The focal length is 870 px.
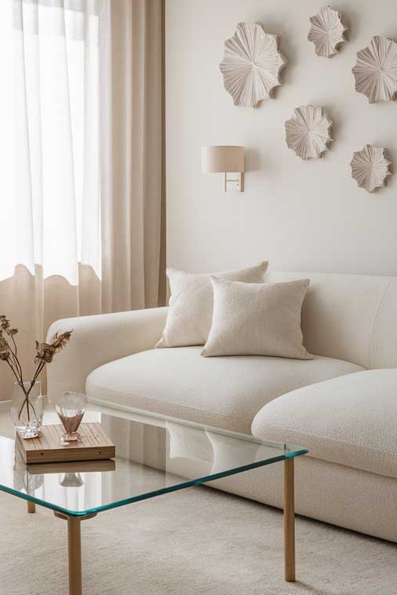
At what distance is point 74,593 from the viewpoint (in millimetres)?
2285

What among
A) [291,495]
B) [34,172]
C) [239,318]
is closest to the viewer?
[291,495]

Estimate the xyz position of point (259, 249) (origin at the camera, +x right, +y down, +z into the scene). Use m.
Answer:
(0.33, -0.27, 4.82)

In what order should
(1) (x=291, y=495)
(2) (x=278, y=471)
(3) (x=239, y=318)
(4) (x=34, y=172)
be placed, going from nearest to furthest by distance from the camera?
(1) (x=291, y=495) < (2) (x=278, y=471) < (3) (x=239, y=318) < (4) (x=34, y=172)

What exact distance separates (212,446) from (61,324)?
1670 mm

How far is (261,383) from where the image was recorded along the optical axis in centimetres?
354

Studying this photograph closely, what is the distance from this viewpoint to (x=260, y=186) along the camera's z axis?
188 inches

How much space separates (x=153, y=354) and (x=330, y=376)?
86cm

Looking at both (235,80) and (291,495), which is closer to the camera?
(291,495)

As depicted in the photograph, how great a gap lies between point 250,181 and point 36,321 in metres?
1.41

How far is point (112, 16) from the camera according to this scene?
5025mm

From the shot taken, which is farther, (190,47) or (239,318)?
(190,47)

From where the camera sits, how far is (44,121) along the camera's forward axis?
15.7 ft

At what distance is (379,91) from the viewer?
411 centimetres

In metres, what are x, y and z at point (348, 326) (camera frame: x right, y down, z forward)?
(0.69, 0.13, 3.99)

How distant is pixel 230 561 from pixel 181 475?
21.7 inches

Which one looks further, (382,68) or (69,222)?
(69,222)

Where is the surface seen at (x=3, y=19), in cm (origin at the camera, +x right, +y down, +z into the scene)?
(-102, -146, 456)

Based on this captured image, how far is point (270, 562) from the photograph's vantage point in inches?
113

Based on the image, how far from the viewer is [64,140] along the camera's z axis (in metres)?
4.85

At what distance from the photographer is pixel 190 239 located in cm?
521

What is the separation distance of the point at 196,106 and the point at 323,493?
2701 mm

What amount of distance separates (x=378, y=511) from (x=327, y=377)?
2.62 feet
